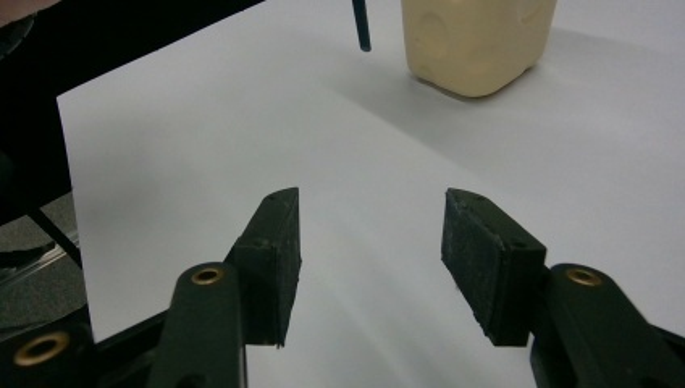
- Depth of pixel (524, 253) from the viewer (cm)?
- Pixel (524, 253) sits about 6.8 centimetres away.
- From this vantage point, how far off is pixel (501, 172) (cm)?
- Depth: 20.2 centimetres.
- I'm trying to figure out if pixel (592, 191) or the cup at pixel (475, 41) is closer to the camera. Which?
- Pixel (592, 191) sits closer.
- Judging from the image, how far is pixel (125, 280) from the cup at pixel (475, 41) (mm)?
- Around 255 millimetres, point to point.
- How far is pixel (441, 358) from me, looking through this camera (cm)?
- Around 14.4 centimetres.
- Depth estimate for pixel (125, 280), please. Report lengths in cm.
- Estimated at 20.8 centimetres.
